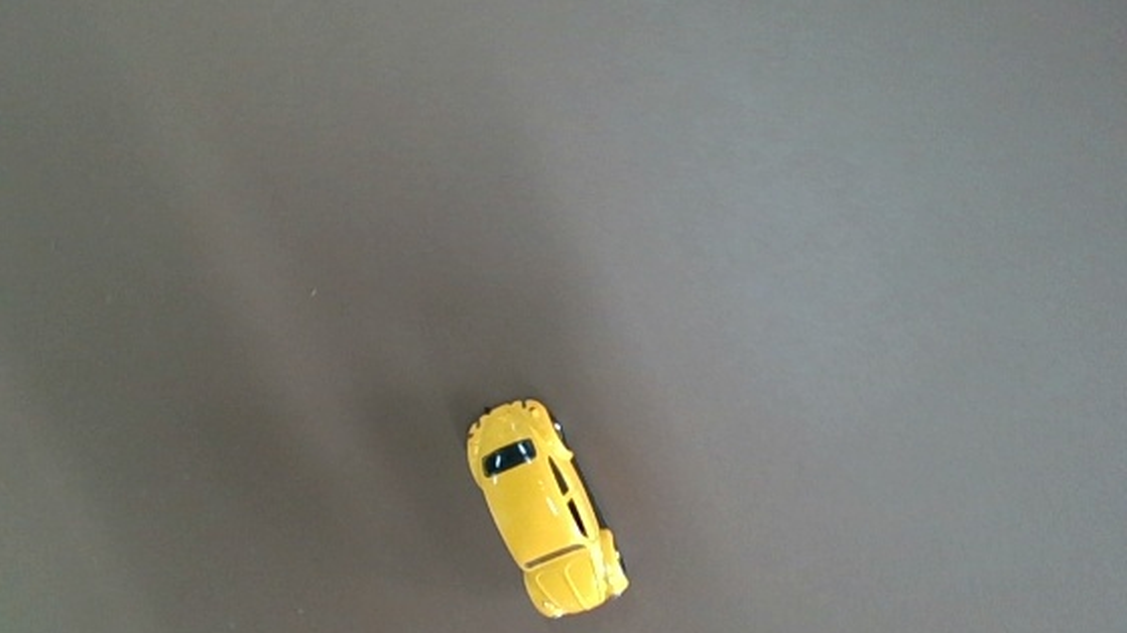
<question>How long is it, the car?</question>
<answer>4.2 inches</answer>
